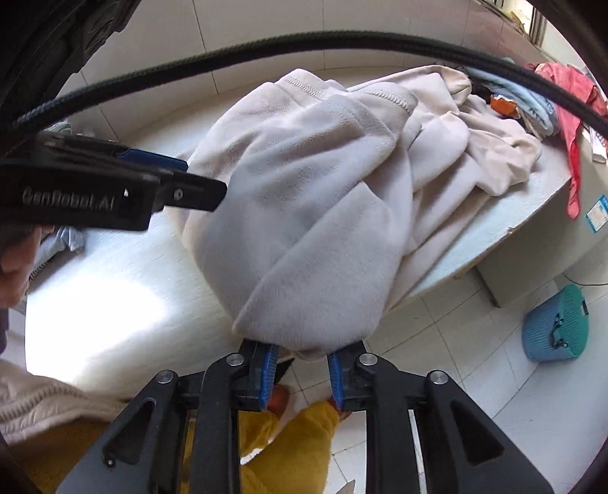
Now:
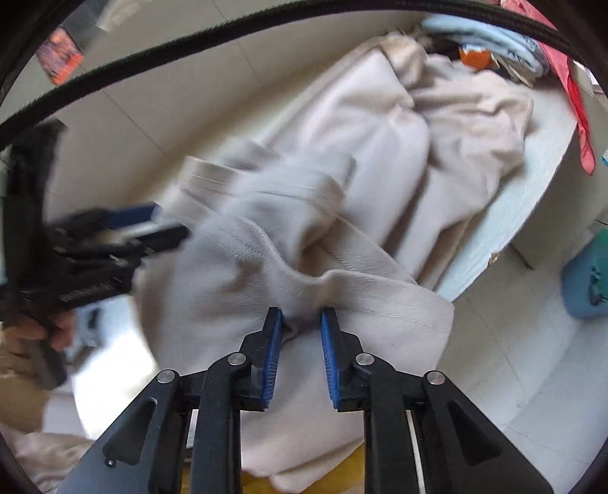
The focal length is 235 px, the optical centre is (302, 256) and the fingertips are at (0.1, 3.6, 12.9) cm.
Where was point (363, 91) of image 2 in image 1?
[425, 91]
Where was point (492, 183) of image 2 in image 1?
[504, 184]
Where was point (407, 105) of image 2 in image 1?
[454, 113]
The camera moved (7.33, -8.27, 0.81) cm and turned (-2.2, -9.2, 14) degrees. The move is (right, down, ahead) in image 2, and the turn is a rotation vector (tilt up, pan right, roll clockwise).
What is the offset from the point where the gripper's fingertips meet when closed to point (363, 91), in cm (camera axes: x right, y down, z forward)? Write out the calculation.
Match in image 1: (425, 91)
Lens distortion: too large to triangulate
Depth ~ 15.0 cm
Right of the camera ~ 4.9 cm
Down from the camera ~ -13.3 cm
From the fingertips = (right, down, depth) - fingertips = (4.9, -13.3, 15.0) - (0.1, 3.6, 12.9) = (4.8, -16.9, 2.1) cm
Would the fingertips close on that exact spot? no
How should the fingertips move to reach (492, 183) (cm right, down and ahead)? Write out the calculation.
Match in image 1: (504, 184)
Lens distortion: too large to triangulate
Depth ~ 12.0 cm
Right of the camera ~ 13.6 cm
Down from the camera ~ -5.2 cm
From the fingertips = (right, down, depth) - fingertips = (13.6, -5.2, 12.0) - (0.1, 3.6, 12.9) = (13.5, -8.8, -0.9) cm
Would the fingertips close on that exact spot? no
